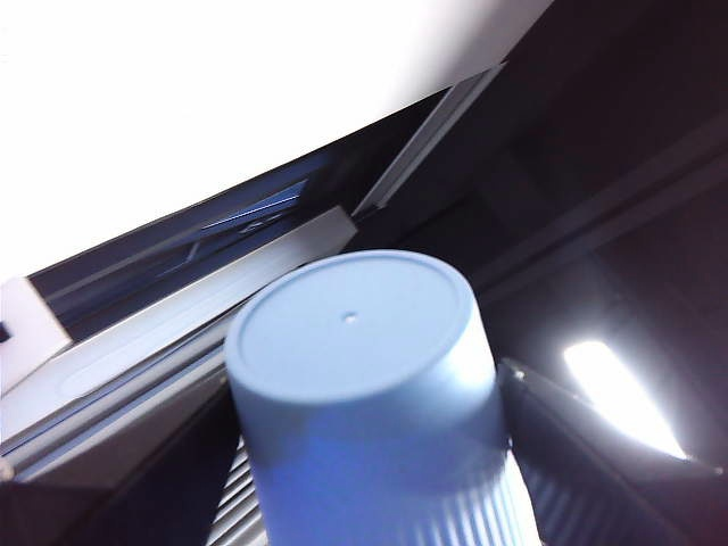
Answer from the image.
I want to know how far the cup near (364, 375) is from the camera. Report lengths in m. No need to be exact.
Approximately 0.09 m
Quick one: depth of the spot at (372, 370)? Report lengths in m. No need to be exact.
Approximately 0.10 m
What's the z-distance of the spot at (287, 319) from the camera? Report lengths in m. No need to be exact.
Approximately 0.11 m
